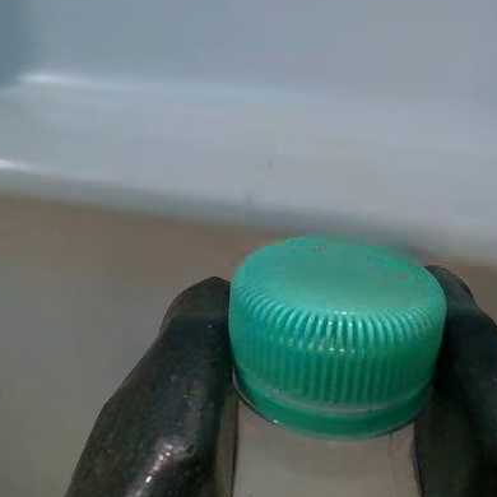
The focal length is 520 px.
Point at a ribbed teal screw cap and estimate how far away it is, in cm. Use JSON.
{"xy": [338, 320], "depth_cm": 6.5}
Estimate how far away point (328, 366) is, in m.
0.065
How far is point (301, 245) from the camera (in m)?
0.086
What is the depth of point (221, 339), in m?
0.071
